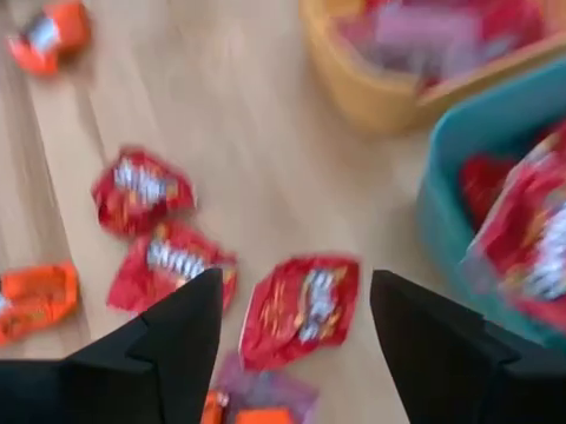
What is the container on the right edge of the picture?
A teal bin
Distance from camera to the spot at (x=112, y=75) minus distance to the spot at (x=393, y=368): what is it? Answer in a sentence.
I'd say 22.7 cm.
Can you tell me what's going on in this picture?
A gripper's two dark fingers reach over a light wooden surface scattered with small red and orange wrapped packets, with two containers holding more wrapped items at the upper right.
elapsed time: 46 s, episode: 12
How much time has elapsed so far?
46 seconds
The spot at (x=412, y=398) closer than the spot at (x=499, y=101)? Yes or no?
yes
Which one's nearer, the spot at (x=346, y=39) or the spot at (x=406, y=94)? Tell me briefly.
The spot at (x=406, y=94).
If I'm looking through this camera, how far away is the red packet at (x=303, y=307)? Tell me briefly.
Looks like 22.9 cm.
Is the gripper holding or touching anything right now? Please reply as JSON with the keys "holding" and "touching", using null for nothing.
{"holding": null, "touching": null}
